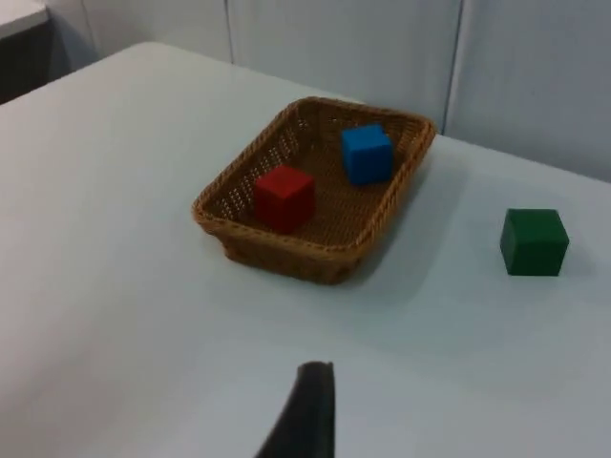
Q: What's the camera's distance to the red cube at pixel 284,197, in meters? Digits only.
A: 0.606
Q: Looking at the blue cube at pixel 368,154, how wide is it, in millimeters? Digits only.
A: 62
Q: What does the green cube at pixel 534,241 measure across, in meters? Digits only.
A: 0.069
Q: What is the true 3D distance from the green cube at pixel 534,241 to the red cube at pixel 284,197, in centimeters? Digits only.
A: 24.8
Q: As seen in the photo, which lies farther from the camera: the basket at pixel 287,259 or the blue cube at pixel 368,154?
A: blue cube
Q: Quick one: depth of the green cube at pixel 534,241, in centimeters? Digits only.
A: 56.0
